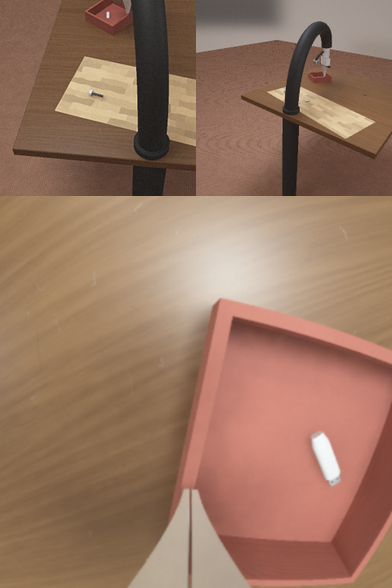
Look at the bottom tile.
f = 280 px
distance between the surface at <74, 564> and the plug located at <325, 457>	19.4cm
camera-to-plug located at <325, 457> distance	14.6cm
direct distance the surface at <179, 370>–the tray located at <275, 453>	7.0cm
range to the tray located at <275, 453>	15.2cm
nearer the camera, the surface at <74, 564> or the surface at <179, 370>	the surface at <179, 370>
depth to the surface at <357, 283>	13.4cm
